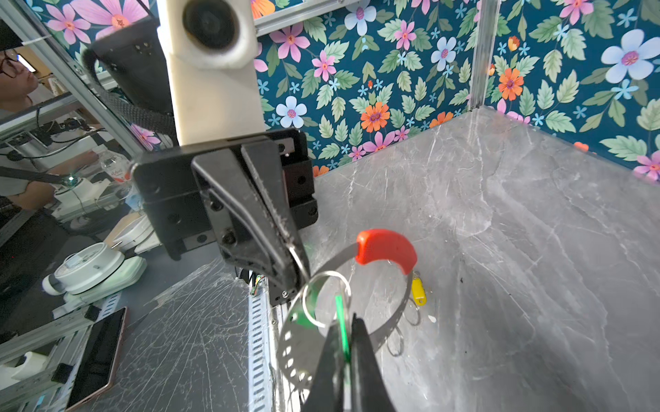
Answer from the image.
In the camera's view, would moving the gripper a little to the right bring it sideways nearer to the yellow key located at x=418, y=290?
Yes
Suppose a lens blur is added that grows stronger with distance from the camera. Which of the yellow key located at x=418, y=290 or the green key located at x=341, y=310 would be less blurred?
The green key
